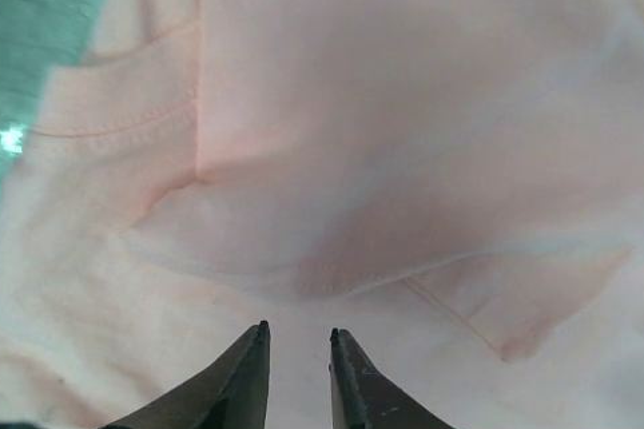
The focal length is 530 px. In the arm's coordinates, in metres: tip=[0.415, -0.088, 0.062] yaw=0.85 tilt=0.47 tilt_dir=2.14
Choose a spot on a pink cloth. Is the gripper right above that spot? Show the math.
Pink cloth: at (469, 159)
Going straight down, the gripper lands at: (286, 267)
Offset right in the picture ≈ 0.065 m
Offset up in the picture ≈ 0.040 m
Picture right, in the arm's axes = (cos(yaw), sin(yaw)) = (cos(0.85), sin(0.85)) = (0.660, 0.751)
Picture up, in the arm's axes = (-sin(yaw), cos(yaw)) = (-0.751, 0.660)
Move = offset right · picture right + offset up · picture up = 0.065 · (0.660, 0.751) + 0.040 · (-0.751, 0.660) = (0.013, 0.075) m
Goal = tip + move = (0.415, -0.088) + (0.013, 0.075) = (0.428, -0.013) m
Length of the move = √(0.013² + 0.075²) = 0.076 m
Lined up (within 0.02 m)? 0.076 ≥ 0.02, so no
